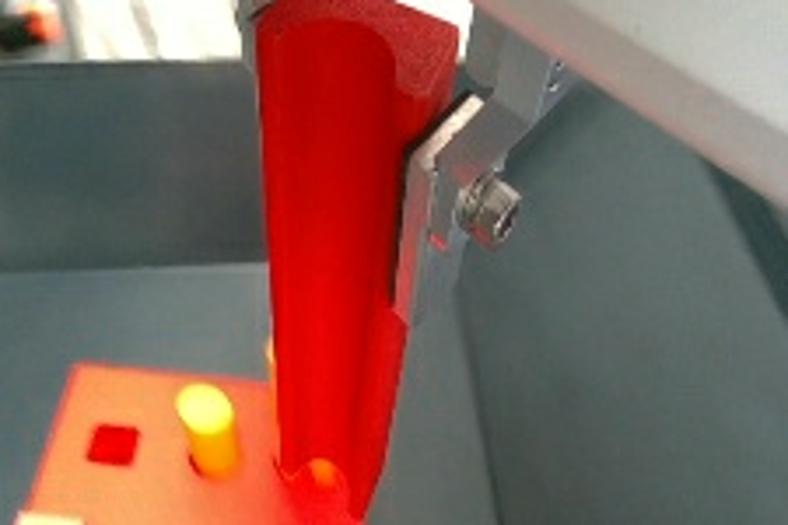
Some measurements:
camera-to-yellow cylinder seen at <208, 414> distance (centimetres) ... 35
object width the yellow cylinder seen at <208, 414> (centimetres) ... 3
